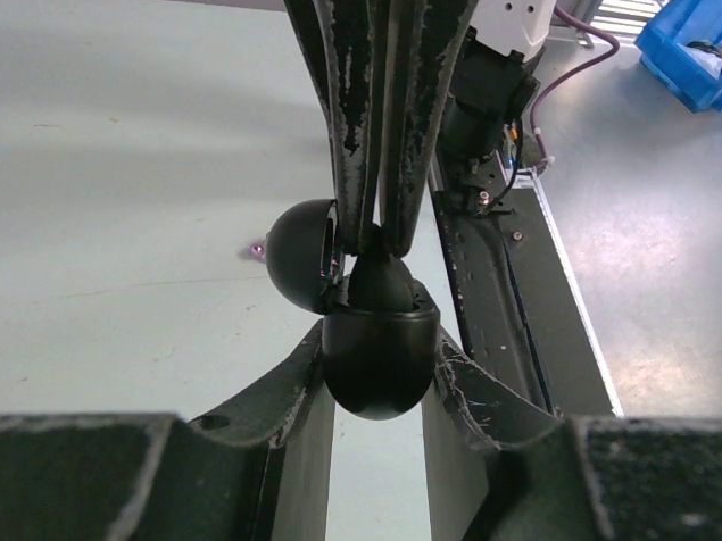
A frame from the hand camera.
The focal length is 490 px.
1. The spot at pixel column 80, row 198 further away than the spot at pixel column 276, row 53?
No.
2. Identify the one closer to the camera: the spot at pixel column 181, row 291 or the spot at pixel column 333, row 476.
The spot at pixel column 333, row 476 is closer to the camera.
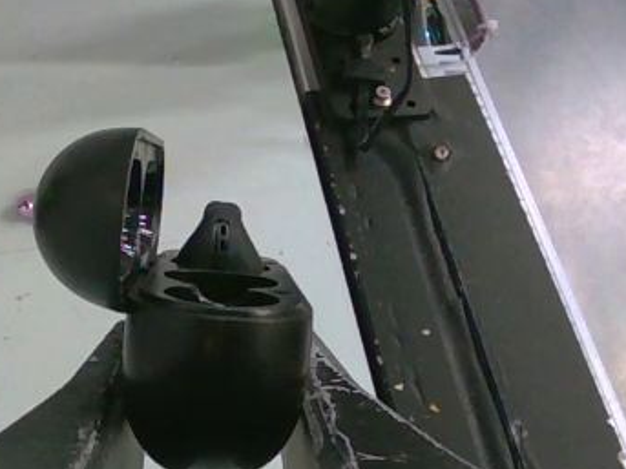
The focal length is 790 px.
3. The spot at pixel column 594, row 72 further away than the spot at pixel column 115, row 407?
Yes.
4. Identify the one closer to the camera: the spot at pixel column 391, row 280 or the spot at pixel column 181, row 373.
The spot at pixel column 181, row 373 is closer to the camera.
